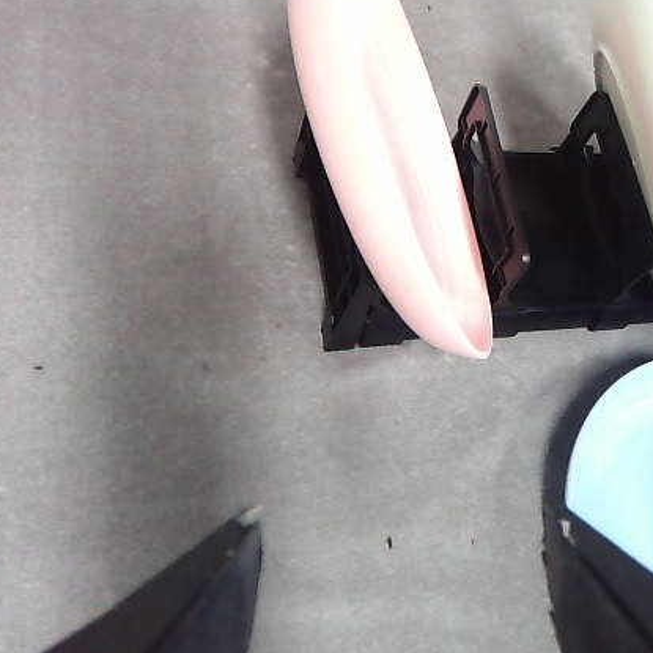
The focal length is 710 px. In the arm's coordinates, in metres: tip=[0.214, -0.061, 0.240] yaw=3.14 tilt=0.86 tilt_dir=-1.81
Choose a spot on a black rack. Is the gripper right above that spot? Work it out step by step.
Black rack: at (548, 247)
Where the gripper would land: (275, 647)
Offset right in the image: about 0.142 m
Offset up in the image: about 0.219 m
Image right, in the arm's axes = (cos(yaw), sin(yaw)) = (cos(3.14), sin(3.14)) = (-1.000, 0.002)
Image up, in the arm's axes = (-sin(yaw), cos(yaw)) = (-0.002, -1.000)
Move = offset right * image right + offset up * image up = 0.142 * (-1.000, 0.002) + 0.219 * (-0.002, -1.000) = (-0.142, -0.219) m
New position = tip + move = (0.214, -0.061) + (-0.142, -0.219) = (0.072, -0.280) m
Length of the move = sqrt((-0.142)^2 + (-0.219)^2) = 0.261 m
Lined up (within 0.02 m)? 0.261 >= 0.02, so no
